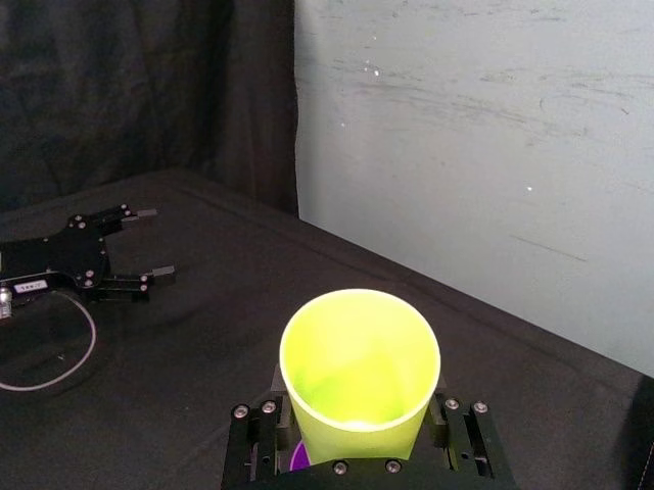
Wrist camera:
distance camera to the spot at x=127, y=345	40.4 centimetres
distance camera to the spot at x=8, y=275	31.6 centimetres
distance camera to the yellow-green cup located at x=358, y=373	18.4 centimetres
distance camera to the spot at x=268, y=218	63.8 centimetres
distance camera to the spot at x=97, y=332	41.9 centimetres
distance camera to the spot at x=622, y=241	56.4 centimetres
